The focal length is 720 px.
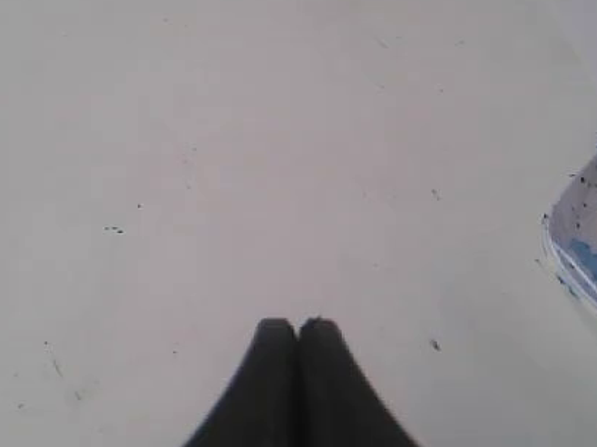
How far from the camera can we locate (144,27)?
42.1 cm

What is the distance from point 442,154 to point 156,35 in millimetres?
188

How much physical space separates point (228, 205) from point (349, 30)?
14.7 cm

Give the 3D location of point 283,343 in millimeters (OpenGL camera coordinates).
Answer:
(-2, -17, -106)

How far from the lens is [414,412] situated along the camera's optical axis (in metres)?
0.246

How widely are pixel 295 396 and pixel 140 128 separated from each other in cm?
28.3

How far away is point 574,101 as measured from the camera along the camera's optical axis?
0.342 metres

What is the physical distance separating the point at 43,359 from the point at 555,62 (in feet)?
0.907

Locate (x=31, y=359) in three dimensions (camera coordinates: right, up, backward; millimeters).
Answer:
(-98, -50, -269)

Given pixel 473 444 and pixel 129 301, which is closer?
pixel 473 444

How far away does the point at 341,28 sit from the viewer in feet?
1.328

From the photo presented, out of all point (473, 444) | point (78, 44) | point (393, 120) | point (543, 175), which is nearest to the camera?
point (473, 444)

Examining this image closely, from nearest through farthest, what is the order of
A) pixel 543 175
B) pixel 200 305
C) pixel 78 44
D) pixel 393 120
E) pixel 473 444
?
pixel 473 444 → pixel 200 305 → pixel 543 175 → pixel 393 120 → pixel 78 44

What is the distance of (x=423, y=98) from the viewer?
354 mm

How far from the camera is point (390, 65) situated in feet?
1.235

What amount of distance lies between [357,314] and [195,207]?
0.292ft

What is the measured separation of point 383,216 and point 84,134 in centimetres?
15.7

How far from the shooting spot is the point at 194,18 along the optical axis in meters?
0.425

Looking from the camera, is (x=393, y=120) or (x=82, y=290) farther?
(x=393, y=120)

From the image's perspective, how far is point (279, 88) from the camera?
37.0 cm

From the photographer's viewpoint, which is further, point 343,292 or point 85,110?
point 85,110

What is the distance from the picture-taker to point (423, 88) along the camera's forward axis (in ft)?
1.183

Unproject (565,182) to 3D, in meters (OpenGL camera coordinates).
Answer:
(0.113, 0.018, -0.310)
